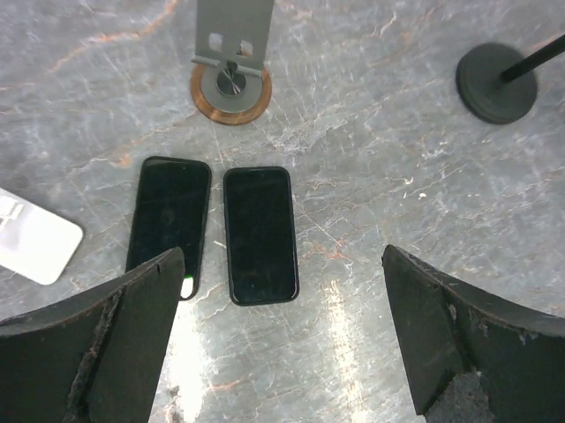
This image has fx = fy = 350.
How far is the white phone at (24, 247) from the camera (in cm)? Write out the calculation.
True size ≈ 6.7 cm
Edge pixels: (13, 271), (43, 209)
Apparent size = sqrt((43 - 13)^2 + (271 - 209)^2) = 69 px
Depth = focal length * true size / apparent size = 350 * 6.7 / 69 = 34.0 cm
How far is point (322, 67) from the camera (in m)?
0.429
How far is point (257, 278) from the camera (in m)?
0.372
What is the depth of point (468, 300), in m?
0.087
